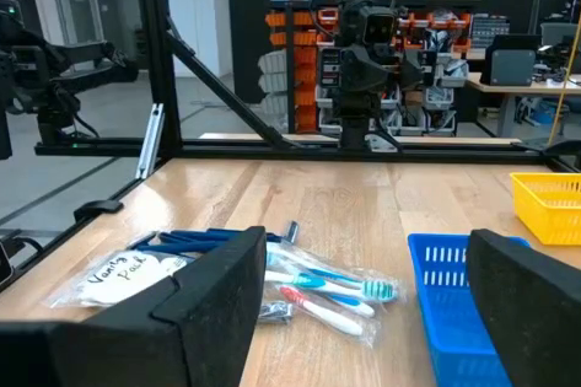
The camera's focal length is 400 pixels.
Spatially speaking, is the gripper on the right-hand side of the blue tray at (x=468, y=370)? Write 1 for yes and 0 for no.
0

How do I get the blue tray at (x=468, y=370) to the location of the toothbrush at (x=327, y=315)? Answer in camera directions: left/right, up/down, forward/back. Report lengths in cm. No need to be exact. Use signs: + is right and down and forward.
(-9, 0, 10)

